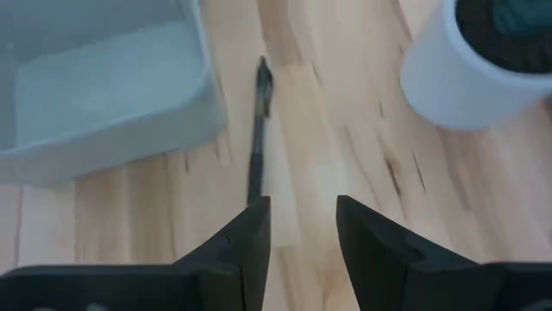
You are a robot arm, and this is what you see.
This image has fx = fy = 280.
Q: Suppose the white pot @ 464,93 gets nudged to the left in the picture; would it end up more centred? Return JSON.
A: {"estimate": "yes"}
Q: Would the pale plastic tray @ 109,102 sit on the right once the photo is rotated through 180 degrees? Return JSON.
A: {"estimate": "yes"}
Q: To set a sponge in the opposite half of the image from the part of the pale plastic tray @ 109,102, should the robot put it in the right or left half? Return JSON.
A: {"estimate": "right"}
